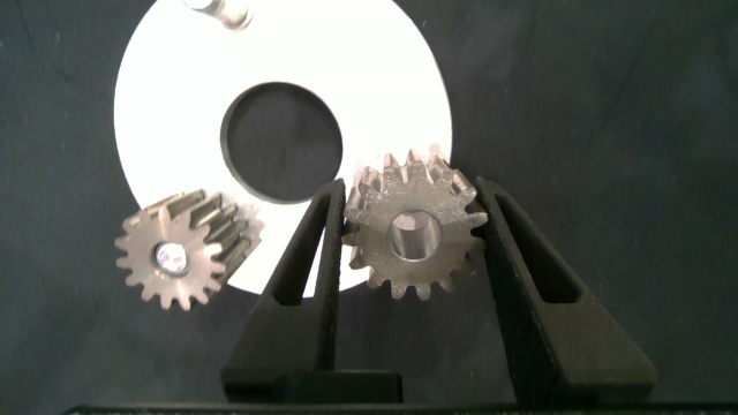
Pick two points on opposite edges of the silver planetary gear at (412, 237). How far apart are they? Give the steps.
Actual span ≈ 4.1 cm
Edge pixels: (402, 296), (425, 162)
Span in the image = √((425 - 402)² + (296 - 162)²) = 136 px
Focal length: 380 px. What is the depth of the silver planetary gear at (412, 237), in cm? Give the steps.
Depth = focal length × actual span / span in the image = 380 × 4.1 / 136 = 11.5 cm
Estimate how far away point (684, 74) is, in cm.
14.5
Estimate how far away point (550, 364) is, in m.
0.065
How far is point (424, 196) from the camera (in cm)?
10.4
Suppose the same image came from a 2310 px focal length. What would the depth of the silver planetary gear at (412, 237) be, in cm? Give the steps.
Depth = focal length × actual span / span in the image = 2310 × 4.1 / 136 = 69.6 cm
